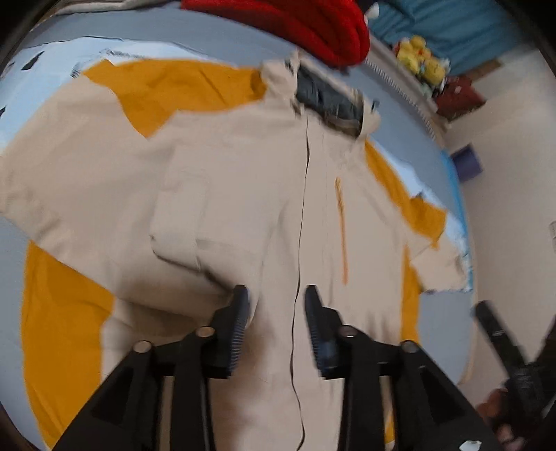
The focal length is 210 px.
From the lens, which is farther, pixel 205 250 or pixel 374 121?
pixel 374 121

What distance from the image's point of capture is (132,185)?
160 mm

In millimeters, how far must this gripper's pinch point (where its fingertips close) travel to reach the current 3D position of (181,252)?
95

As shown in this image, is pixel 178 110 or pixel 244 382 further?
pixel 178 110

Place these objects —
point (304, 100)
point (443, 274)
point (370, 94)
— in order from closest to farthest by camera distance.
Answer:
point (304, 100), point (443, 274), point (370, 94)

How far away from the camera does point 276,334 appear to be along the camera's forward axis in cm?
20.1

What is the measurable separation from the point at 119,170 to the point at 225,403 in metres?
0.234

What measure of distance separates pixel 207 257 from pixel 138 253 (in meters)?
0.063

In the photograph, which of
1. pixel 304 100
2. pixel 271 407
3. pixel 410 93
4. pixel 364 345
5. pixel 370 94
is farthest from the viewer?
pixel 410 93

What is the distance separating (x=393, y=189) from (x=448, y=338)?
50.0 centimetres

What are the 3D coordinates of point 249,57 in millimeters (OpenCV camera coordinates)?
(-58, -371, 325)

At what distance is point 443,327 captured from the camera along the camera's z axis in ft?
1.415

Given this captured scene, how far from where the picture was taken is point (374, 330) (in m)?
0.270

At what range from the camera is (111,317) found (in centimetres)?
12.6

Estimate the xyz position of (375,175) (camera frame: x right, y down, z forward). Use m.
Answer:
(0.193, -0.119, 0.380)

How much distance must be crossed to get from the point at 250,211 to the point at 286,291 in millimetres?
93

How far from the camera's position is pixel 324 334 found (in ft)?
0.274

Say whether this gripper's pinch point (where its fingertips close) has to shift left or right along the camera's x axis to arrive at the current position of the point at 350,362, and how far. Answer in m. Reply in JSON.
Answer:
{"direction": "right", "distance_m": 0.027}

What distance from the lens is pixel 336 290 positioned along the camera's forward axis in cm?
25.5

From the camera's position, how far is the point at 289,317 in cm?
21.5

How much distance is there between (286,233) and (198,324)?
13.3 centimetres

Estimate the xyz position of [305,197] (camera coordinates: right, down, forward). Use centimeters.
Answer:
(3.5, -4.8, 26.5)

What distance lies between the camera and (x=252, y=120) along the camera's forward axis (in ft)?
0.795

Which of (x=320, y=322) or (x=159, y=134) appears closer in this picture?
(x=320, y=322)

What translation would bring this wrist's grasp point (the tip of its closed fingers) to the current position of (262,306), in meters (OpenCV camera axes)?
(-0.015, 0.035, 0.072)

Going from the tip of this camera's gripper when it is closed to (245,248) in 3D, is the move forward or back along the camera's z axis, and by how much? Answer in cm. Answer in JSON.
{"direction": "forward", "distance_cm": 7.5}

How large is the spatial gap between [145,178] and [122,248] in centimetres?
6.9
